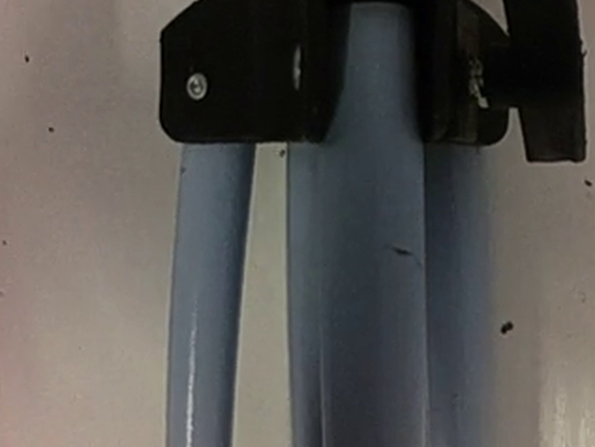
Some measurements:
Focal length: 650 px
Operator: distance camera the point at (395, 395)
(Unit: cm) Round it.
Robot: 7 centimeters.
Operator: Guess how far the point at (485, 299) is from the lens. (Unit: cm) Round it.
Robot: 14 centimeters.
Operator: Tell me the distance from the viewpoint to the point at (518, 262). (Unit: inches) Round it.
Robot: 5 inches.
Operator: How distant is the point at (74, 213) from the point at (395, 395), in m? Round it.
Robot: 0.18 meters.
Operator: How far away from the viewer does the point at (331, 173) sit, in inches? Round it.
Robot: 3 inches.
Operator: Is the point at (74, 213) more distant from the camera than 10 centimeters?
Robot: Yes.
